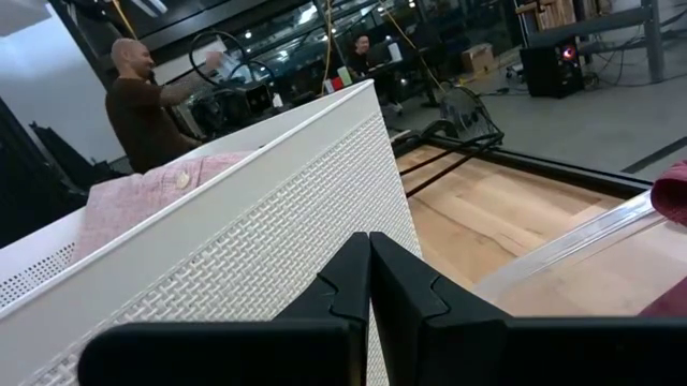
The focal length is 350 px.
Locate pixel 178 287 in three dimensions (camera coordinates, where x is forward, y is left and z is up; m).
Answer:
(0.161, 0.076, -0.044)

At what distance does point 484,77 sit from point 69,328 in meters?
4.99

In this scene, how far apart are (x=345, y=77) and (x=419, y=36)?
109.9 centimetres

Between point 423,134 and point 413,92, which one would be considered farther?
point 413,92

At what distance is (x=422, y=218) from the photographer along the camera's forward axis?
19.86 inches

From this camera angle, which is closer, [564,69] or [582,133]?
[582,133]

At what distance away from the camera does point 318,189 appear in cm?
23.4

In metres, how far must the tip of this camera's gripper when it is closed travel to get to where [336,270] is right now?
0.03

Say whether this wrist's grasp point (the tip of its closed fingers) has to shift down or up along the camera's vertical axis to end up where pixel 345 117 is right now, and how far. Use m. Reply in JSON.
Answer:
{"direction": "up", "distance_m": 0.074}

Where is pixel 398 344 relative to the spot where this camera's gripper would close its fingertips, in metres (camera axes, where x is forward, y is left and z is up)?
(-0.035, -0.002, -0.014)

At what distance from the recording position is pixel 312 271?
0.747ft

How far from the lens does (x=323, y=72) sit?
4.32m

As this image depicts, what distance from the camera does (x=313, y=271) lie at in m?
0.23

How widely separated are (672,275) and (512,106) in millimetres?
3787

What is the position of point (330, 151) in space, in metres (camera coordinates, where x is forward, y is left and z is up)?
(0.243, 0.008, 0.028)

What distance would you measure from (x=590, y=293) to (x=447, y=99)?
259.5 cm

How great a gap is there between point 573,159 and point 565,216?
6.991ft

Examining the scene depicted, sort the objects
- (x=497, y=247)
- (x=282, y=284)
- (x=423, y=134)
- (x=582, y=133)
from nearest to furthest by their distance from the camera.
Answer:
(x=282, y=284) → (x=497, y=247) → (x=423, y=134) → (x=582, y=133)

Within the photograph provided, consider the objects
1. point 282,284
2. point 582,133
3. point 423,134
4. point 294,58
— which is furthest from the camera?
point 294,58

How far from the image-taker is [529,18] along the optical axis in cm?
342.7

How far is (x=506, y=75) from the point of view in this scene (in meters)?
4.32

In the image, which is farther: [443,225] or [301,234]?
[443,225]

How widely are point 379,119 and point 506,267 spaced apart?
0.652 feet

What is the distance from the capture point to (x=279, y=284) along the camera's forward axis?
0.21m

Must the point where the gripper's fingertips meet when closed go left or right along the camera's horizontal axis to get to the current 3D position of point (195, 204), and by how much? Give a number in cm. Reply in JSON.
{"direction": "left", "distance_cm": 8.2}

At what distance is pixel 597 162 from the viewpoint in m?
2.01

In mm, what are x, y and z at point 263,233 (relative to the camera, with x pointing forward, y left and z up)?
(200, 45, -23)
